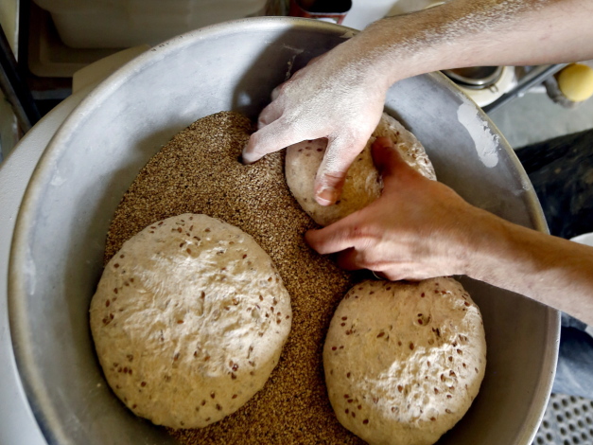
1. Is the round dough ball seen at (188, 321) less than 100 cm from the camera? (Y/N)
Y
2. Depth-wise, which is further back, point (522, 6) or point (35, 214)?
point (522, 6)
3. How far from the camera would you say point (497, 16) is? I need it in centimetres.
56.5 cm
